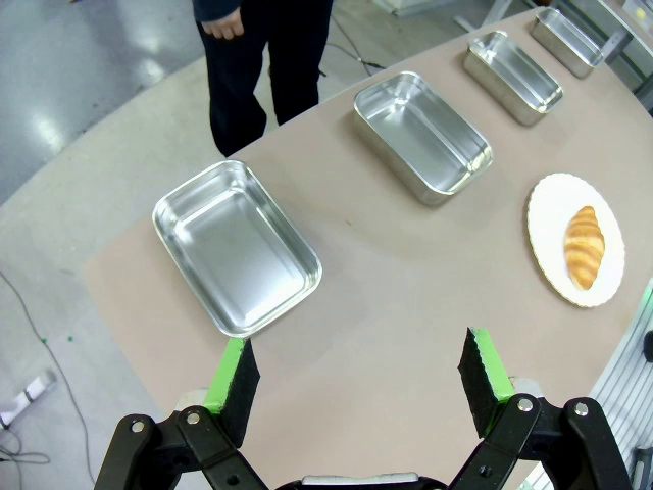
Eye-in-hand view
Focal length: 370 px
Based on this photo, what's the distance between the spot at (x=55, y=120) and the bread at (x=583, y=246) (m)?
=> 2.12 metres.
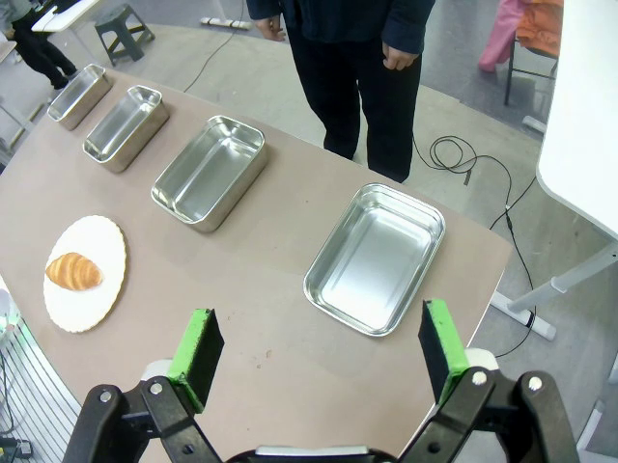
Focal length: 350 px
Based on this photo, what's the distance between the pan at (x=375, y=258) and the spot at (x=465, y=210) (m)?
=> 1.10 metres.
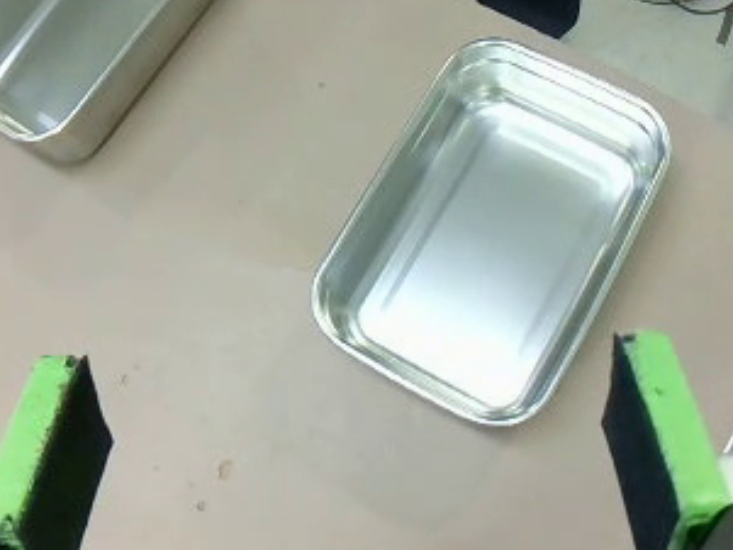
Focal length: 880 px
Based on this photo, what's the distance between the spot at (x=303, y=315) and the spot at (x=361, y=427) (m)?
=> 0.07 metres.
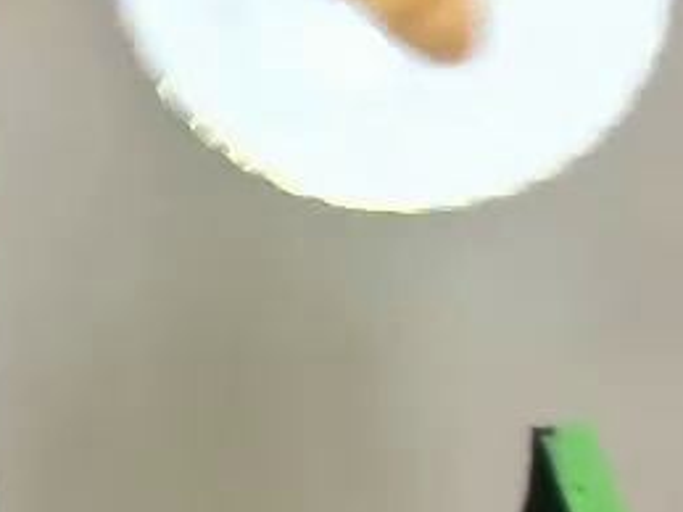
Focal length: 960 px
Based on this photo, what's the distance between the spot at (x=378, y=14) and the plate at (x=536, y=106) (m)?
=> 0.07 metres.
